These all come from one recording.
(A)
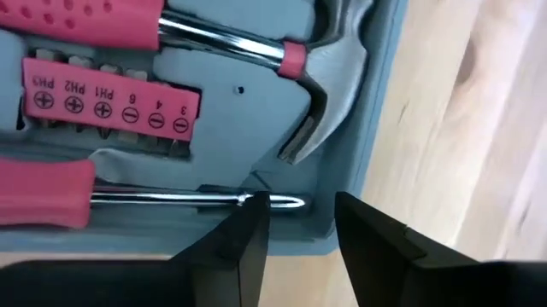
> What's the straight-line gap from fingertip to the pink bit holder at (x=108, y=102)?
3.1 inches
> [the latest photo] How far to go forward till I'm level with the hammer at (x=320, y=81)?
0.6 inches
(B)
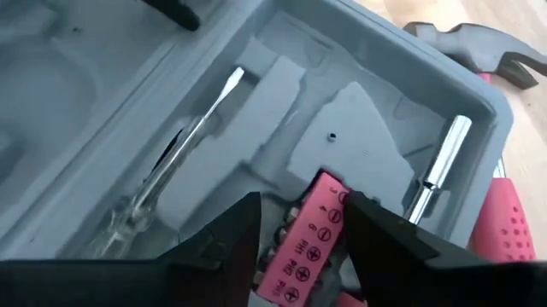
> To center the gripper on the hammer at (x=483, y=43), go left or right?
right
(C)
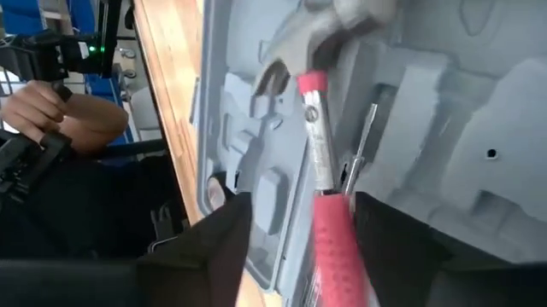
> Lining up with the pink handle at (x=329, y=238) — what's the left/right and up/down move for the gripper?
right by 0.4 inches / down by 0.4 inches
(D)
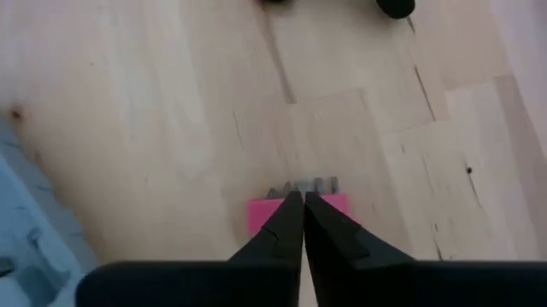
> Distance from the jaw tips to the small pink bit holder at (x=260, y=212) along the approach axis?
1.0 inches
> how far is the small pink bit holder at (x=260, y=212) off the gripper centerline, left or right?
left by 0.7 inches
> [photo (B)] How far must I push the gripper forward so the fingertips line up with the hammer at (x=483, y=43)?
2.0 inches
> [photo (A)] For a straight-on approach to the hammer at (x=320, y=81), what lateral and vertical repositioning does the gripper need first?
right by 0.3 inches / up by 1.8 inches
